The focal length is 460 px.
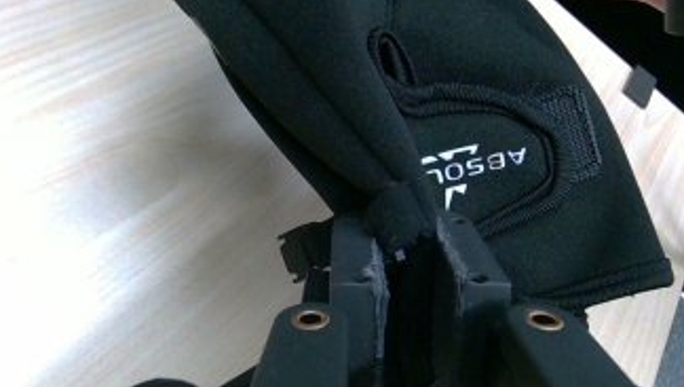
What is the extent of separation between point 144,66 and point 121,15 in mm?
32

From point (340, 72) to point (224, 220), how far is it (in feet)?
0.37

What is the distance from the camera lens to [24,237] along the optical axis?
16.6cm

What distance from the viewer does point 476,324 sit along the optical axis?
0.08m

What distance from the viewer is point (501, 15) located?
0.14 metres

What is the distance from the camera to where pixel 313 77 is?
97 mm

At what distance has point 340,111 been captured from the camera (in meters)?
0.10

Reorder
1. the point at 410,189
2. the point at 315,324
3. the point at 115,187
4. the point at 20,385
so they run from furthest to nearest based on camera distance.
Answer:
the point at 115,187
the point at 20,385
the point at 410,189
the point at 315,324

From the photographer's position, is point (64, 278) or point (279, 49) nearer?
point (279, 49)

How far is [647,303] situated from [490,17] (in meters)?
0.20

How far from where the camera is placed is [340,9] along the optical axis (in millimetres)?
99

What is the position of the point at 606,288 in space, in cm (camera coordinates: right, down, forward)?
(7.8, 2.8, 13.0)

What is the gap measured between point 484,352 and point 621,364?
192mm

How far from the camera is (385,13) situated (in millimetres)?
126

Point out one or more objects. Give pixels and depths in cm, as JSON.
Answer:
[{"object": "glove", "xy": [459, 123], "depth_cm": 12.1}]

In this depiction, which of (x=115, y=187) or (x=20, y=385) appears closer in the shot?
(x=20, y=385)

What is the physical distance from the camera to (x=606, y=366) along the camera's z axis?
59mm

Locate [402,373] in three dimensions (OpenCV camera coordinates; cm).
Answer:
(1.2, 3.6, 9.0)
